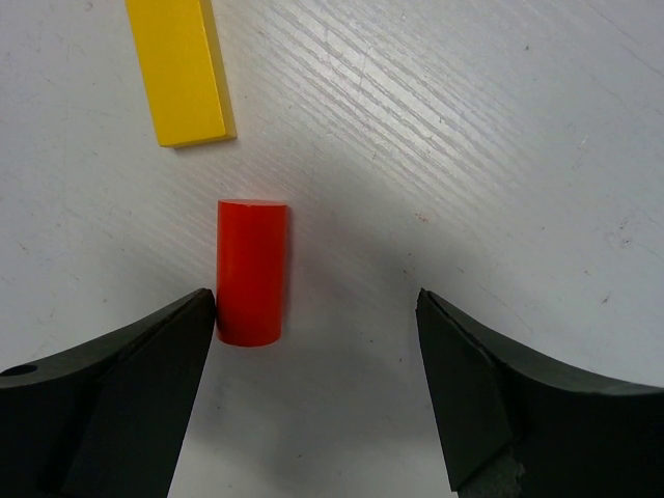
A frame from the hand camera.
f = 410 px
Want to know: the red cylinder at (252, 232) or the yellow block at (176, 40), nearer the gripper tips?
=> red cylinder
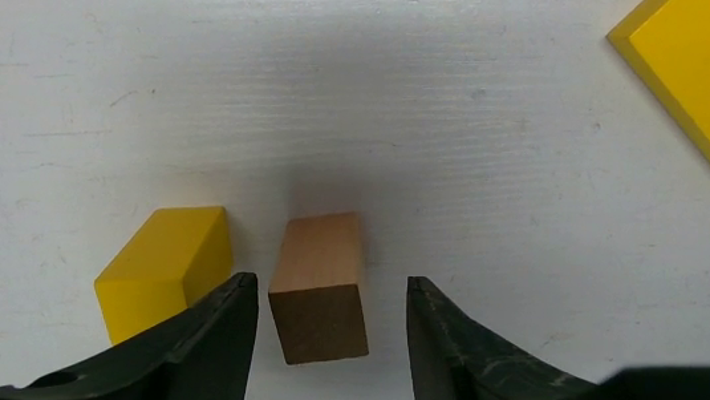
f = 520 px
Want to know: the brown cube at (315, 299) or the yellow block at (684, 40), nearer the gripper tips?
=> brown cube
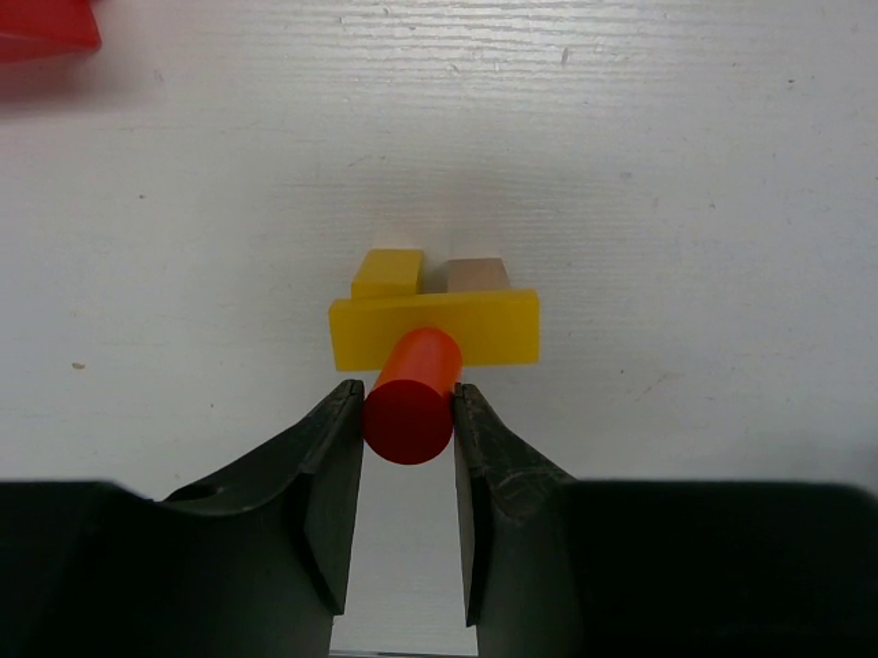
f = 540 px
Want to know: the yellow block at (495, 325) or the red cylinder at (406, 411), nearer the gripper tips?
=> red cylinder
